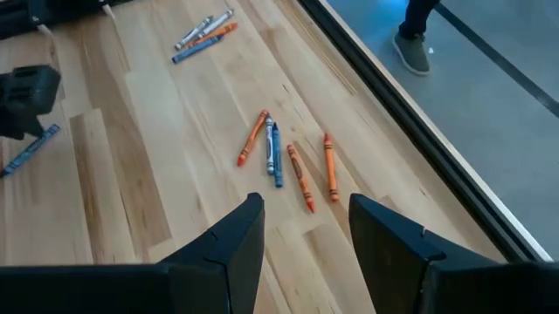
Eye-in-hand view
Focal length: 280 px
From the camera's viewpoint, would 'go right of the blue crayon at (x=28, y=153)' be a good hint for finding the orange crayon at (x=328, y=148)?
a. yes
b. no
Answer:
a. yes
Splitting the photo into two halves along a vertical line through the gripper, is the blue crayon at (x=28, y=153) found in the right or left part?
a. right
b. left
Answer:
b. left
